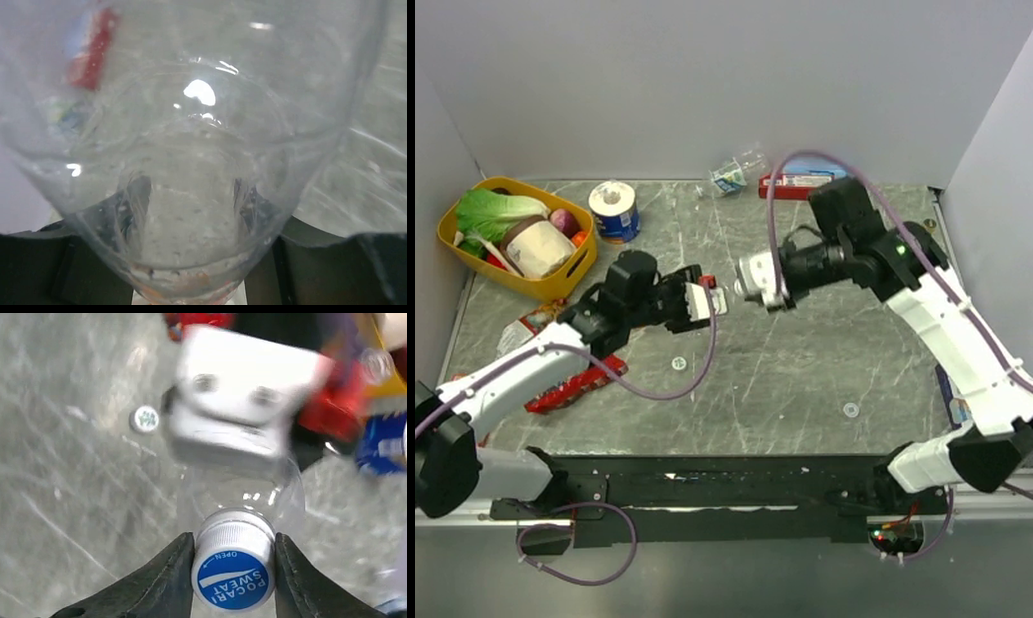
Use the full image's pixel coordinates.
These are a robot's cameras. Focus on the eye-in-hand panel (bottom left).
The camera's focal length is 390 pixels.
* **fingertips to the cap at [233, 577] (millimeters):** 19
